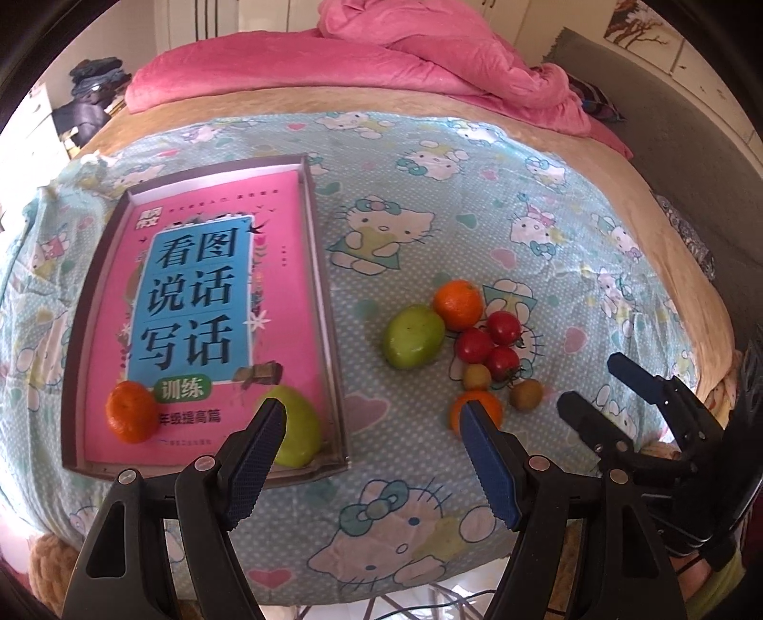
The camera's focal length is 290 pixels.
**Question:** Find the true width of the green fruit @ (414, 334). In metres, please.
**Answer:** About 0.050 metres, judging by the image.

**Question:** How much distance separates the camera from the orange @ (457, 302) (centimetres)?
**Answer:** About 22.7 centimetres.

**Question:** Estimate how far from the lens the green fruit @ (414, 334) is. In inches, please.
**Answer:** About 8.0 inches.

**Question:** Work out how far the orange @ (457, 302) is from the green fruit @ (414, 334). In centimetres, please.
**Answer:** Roughly 5.1 centimetres.

